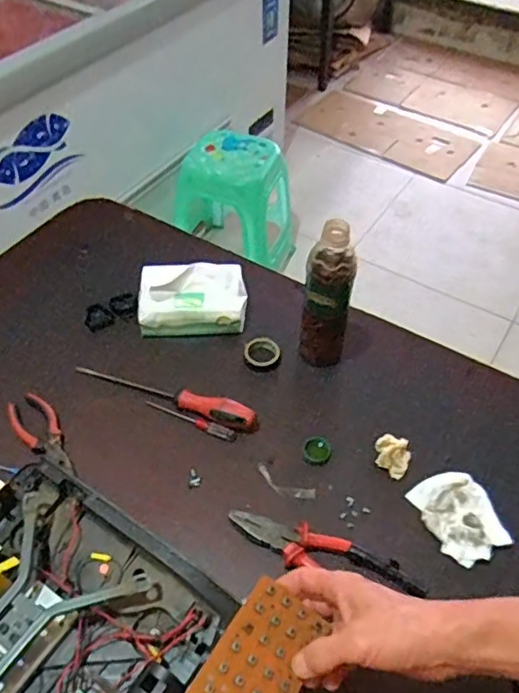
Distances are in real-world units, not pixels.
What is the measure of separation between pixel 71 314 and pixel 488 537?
24.09 inches

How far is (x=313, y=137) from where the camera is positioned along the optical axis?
7.931 ft

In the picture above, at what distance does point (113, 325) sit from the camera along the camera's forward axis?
822mm

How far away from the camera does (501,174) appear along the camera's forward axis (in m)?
2.381

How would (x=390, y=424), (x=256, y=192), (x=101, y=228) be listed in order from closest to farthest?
(x=390, y=424)
(x=101, y=228)
(x=256, y=192)

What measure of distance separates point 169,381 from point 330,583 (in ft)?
1.226

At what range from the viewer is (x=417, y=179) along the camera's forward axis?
2.321 m

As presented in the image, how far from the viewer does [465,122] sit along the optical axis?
8.373ft

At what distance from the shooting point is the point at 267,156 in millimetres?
1659

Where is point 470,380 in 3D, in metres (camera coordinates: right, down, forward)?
(0.287, 0.046, 0.785)

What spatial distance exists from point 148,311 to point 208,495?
0.267 m

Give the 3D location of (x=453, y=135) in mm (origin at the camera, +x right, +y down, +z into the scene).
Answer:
(837, -910, 2499)

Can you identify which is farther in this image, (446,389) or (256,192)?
(256,192)

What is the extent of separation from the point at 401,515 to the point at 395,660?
26.8 centimetres

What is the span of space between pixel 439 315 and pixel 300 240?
52.8 cm

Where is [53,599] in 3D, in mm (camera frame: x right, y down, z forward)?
(-199, 244, 556)

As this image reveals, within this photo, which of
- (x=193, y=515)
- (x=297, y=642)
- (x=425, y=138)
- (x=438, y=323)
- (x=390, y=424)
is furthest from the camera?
(x=425, y=138)

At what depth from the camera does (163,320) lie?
792 millimetres

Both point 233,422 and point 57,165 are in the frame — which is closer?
point 233,422

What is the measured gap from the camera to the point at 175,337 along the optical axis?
0.805 meters

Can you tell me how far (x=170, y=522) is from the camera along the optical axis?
65.4 centimetres

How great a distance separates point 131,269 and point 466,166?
1949 mm

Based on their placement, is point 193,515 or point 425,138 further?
point 425,138
